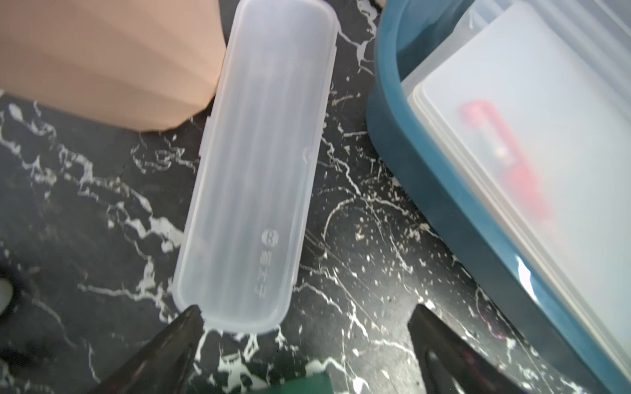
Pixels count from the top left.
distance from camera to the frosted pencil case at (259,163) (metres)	0.155
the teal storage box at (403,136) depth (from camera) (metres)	0.089
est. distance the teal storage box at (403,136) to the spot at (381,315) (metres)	0.116
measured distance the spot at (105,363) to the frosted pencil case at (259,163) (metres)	0.160
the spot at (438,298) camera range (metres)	0.150
